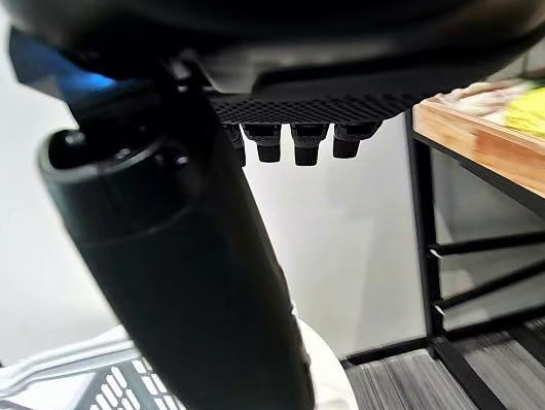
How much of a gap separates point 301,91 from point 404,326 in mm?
952

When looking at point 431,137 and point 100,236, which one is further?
point 431,137

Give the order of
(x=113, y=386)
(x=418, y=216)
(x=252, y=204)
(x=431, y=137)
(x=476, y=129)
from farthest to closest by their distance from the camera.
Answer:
1. (x=418, y=216)
2. (x=431, y=137)
3. (x=476, y=129)
4. (x=113, y=386)
5. (x=252, y=204)

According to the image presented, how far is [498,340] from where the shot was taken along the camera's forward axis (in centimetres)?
89.2

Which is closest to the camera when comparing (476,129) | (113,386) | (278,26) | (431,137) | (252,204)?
(278,26)

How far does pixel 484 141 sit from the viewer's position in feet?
1.537

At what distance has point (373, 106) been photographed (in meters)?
0.074

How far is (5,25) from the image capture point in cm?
63.7

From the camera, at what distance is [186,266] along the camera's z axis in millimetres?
59

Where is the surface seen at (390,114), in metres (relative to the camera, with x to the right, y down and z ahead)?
(0.031, -0.024, 0.083)

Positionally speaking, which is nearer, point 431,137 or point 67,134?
point 67,134

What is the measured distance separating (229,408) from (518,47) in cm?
9.5

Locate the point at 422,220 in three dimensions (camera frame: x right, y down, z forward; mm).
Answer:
(372, 40, 756)

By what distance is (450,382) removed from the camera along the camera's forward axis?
82.9 centimetres

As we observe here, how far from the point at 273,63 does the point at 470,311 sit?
1.024 meters

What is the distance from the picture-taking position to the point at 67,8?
4.5 cm

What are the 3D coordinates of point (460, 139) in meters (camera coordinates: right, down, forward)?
(0.322, -0.112, 0.525)

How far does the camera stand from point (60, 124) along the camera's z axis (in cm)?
69.2

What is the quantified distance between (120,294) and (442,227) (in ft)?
2.757

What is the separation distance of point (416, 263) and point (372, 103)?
0.842 m

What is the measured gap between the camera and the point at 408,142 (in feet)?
2.347

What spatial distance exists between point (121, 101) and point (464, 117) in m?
0.585

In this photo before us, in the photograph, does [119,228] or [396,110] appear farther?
[396,110]
